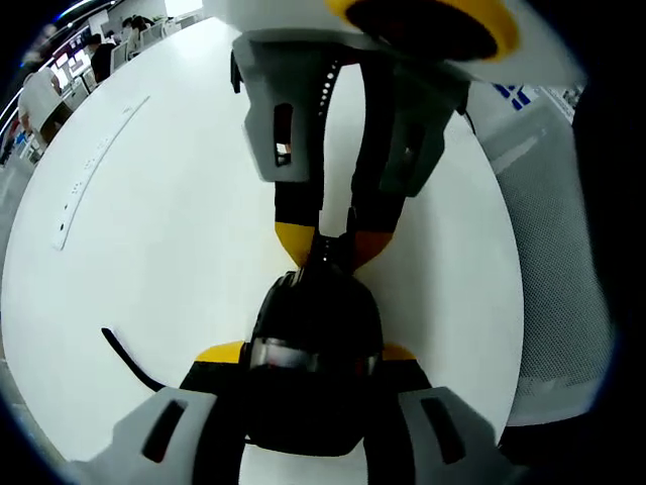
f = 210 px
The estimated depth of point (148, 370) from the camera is 0.106 meters.
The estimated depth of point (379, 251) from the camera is 0.114 meters.
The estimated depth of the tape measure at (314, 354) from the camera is 0.056 meters.
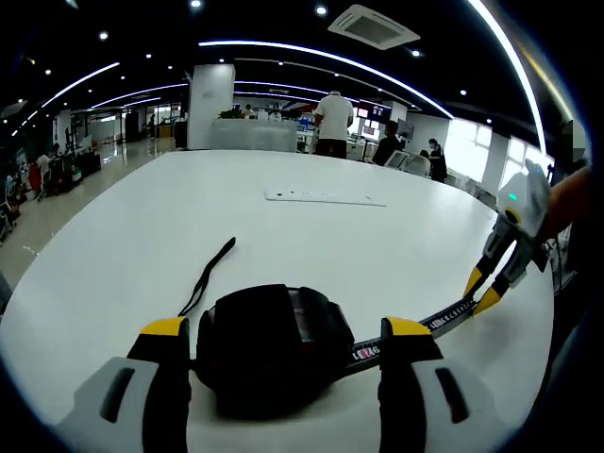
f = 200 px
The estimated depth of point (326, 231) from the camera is 0.310 meters.
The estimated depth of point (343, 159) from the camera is 0.988 meters.
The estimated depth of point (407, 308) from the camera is 0.185 meters.
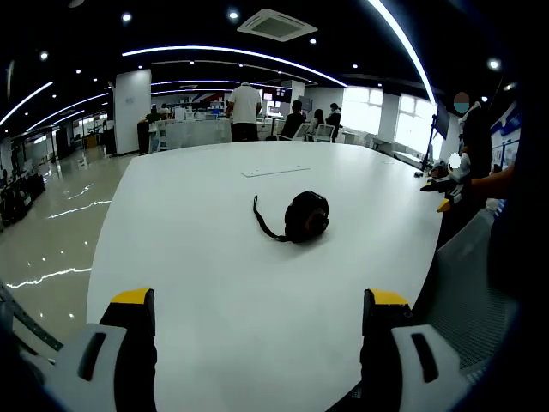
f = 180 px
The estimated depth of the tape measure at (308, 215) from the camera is 0.298 meters.
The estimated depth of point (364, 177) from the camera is 0.746 meters.
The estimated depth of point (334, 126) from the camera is 3.910 meters.
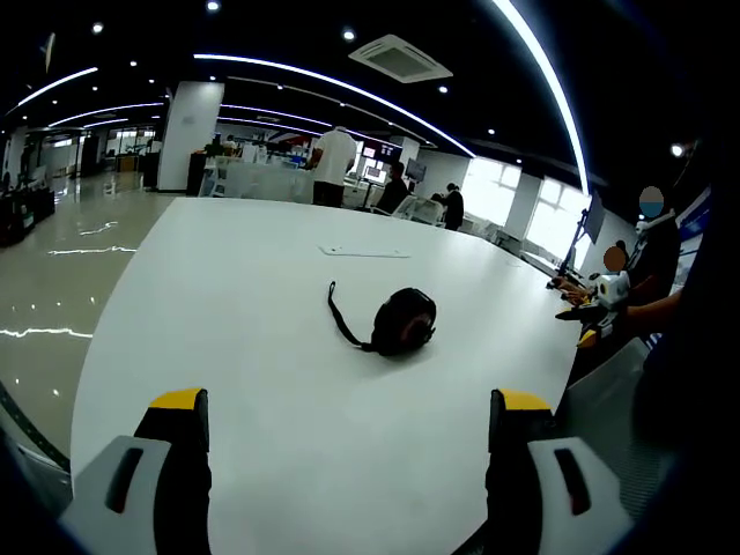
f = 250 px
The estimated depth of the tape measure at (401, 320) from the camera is 0.293 meters.
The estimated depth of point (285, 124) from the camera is 5.511 meters.
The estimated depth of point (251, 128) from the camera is 5.258 meters.
